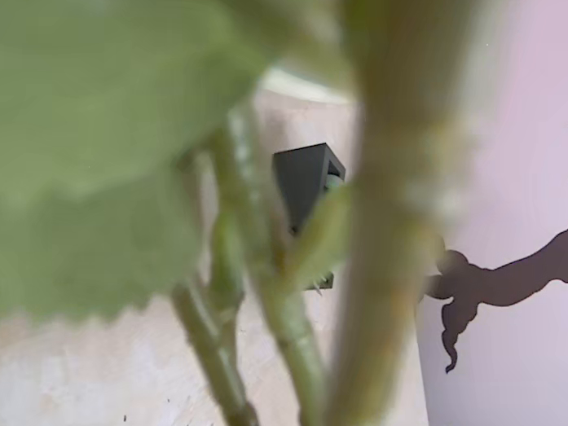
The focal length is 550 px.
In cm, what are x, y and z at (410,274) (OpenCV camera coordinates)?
(1.1, 0.5, 4.7)

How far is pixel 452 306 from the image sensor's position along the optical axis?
859 millimetres

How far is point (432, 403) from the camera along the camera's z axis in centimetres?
88.7

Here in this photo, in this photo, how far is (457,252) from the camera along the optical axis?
33.44 inches

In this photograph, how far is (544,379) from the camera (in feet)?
2.622

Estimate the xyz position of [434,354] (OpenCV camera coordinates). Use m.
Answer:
(0.235, 0.201, 0.878)

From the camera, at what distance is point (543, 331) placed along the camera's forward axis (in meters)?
0.795

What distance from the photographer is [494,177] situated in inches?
32.04

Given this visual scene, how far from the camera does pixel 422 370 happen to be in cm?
89.2

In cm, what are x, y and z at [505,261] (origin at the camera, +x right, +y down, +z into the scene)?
(32.7, 6.3, 81.4)

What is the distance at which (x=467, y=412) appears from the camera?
2.820 feet

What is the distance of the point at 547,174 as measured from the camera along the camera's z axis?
0.776 metres
